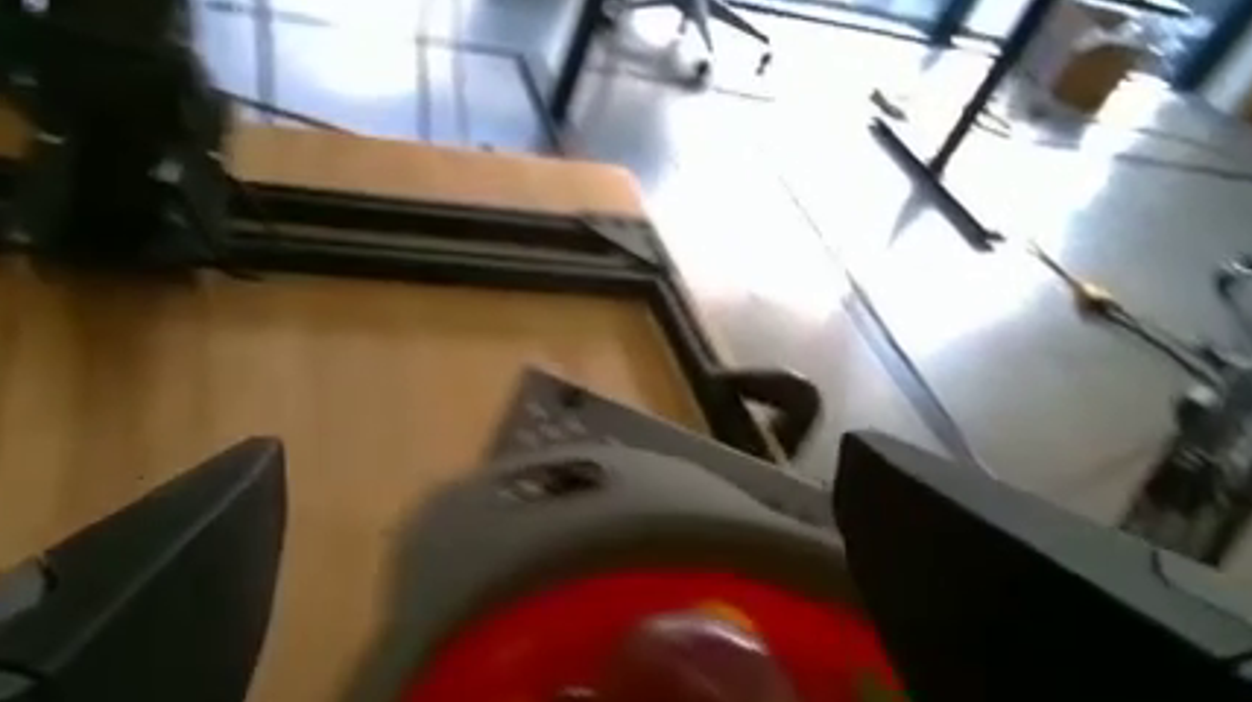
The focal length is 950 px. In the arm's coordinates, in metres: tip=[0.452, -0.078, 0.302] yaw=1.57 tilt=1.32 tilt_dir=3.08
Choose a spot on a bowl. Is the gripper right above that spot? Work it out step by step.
Bowl: at (449, 694)
Spot straight below the gripper: below the image
Gap right in the image ≈ 0.006 m
Gap up in the image ≈ 0.039 m
Image right, in the arm's axes = (cos(yaw), sin(yaw)) = (cos(1.57), sin(1.57)) = (0.001, 1.000)
Image up, in the arm's axes = (-sin(yaw), cos(yaw)) = (-1.000, 0.001)
Move = gap right × image right + gap up × image up = 0.006 × (0.001, 1.000) + 0.039 × (-1.000, 0.001) = (-0.039, 0.006) m
Goal = tip + move = (0.452, -0.078) + (-0.039, 0.006) = (0.413, -0.072) m
Distance to move = √((-0.039)² + 0.006²) = 0.039 m
Lined up (within 0.02 m)? 0.039 ≥ 0.02, so no
